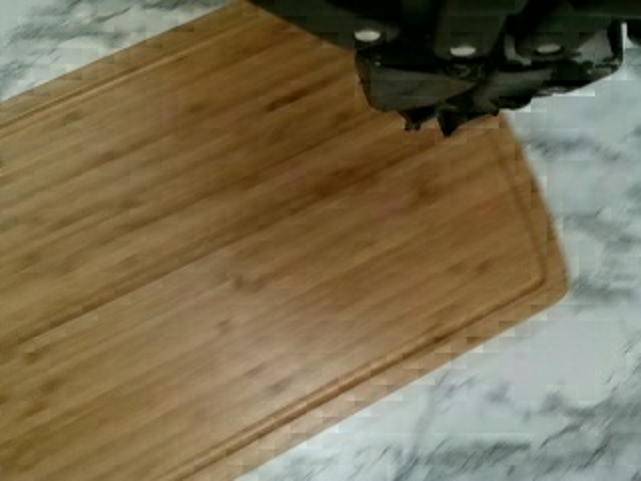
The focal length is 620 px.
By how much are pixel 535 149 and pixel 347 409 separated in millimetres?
236

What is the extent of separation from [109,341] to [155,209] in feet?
0.301

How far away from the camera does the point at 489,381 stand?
16.83 inches

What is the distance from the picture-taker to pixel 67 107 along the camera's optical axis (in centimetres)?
43.4

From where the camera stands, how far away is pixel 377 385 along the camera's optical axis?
0.410m

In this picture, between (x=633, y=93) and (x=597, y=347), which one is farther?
(x=633, y=93)

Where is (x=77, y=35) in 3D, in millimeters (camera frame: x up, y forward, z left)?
(152, 459, 180)

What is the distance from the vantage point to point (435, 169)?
436 millimetres

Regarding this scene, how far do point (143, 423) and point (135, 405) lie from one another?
0.041 feet

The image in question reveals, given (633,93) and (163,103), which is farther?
(633,93)

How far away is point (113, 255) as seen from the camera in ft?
1.356

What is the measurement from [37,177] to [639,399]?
0.444 meters

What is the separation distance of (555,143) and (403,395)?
0.720 ft

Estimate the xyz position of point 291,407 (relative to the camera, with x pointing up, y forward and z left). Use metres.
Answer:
(-0.109, 0.403, 0.019)

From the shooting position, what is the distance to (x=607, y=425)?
42.9 centimetres

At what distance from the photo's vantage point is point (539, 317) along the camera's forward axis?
0.438m

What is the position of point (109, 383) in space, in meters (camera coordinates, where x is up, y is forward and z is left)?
(-0.091, 0.398, 0.135)

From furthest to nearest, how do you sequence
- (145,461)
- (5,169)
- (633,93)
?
(633,93) > (5,169) > (145,461)

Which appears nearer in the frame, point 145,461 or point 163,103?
point 145,461

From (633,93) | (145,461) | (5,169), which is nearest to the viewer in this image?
(145,461)

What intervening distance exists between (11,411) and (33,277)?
0.085m

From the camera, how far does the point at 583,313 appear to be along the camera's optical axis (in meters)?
0.440

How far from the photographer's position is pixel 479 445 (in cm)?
41.9
